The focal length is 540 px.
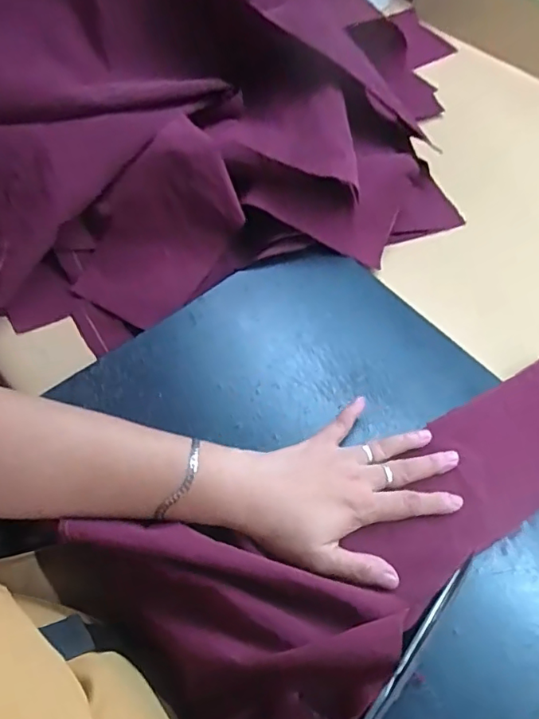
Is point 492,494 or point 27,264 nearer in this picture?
point 492,494

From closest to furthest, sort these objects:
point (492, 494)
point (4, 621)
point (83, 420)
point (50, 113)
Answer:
point (4, 621) < point (83, 420) < point (492, 494) < point (50, 113)

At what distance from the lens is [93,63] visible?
53.8 centimetres

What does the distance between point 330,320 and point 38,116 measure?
1.007 ft

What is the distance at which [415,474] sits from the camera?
15.19 inches

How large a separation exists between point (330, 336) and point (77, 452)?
0.769 ft

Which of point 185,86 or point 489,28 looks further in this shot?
point 489,28

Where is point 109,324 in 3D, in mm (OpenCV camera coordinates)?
(-142, -19, 490)

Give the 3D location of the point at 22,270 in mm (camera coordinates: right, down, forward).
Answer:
(-203, -61, 463)

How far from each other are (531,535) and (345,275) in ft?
0.880

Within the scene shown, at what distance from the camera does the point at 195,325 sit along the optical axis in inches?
18.64

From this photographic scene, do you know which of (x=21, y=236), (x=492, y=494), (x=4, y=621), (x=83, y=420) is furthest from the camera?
(x=21, y=236)

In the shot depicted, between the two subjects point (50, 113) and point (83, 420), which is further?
point (50, 113)

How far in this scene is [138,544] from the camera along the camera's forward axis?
0.319 meters

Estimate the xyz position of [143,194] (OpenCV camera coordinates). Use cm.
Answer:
(-10.5, -12.3, 48.3)

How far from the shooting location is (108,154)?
0.514 m

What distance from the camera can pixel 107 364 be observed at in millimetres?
447

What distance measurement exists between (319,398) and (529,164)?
376 millimetres

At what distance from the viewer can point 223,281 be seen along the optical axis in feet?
1.639

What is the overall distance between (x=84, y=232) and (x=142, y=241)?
0.051 m

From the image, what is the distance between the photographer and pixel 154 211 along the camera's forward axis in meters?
0.489

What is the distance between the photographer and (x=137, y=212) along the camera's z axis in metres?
0.489

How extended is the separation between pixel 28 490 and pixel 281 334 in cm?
23.8
